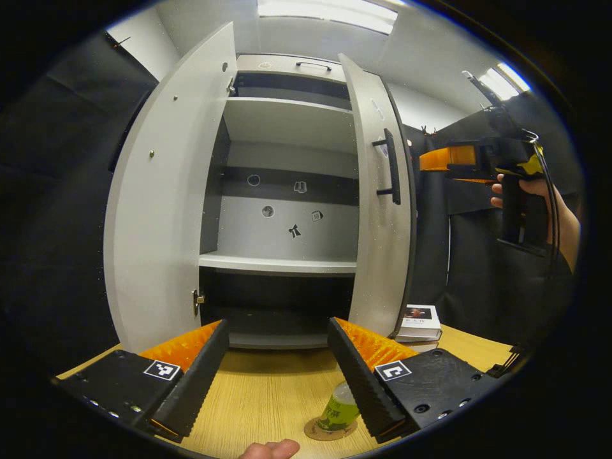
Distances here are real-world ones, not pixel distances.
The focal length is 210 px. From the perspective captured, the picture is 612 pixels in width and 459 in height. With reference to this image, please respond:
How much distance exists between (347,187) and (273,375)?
696 millimetres

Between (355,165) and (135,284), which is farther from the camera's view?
(355,165)

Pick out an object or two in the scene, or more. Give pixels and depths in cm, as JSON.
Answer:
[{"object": "wooden table", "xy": [268, 389], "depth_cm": 32.4}]

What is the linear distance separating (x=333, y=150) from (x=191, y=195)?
55.9 centimetres

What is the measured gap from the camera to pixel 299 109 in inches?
17.92

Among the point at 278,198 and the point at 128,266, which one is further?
the point at 278,198

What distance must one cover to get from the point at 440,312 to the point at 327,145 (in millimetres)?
1262

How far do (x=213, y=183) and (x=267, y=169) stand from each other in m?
0.218

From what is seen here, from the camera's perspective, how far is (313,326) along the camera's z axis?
0.494 metres

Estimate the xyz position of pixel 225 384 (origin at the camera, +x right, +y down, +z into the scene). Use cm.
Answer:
(-16.8, 39.7, 30.6)

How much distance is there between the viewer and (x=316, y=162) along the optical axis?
681 mm

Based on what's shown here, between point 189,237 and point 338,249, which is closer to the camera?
point 189,237

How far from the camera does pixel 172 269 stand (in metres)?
0.230

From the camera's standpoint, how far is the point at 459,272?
92.6cm

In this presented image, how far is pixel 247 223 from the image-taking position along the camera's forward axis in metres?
0.639

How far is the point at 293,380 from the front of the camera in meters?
0.372

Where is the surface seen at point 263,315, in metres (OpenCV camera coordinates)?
(-0.118, 0.281, 0.540)

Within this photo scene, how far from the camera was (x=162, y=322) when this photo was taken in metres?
0.182
